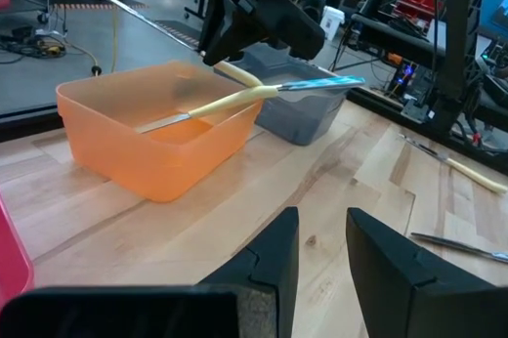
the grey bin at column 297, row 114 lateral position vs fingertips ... Left by 0.008 metres
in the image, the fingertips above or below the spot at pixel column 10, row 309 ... Above
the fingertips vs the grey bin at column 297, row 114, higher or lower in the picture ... Lower
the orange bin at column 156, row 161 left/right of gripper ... Left
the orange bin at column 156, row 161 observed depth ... 0.252 metres
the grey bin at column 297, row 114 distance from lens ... 0.443 metres
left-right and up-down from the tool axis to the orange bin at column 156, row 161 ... Left by 0.121 metres; down by 0.028 metres
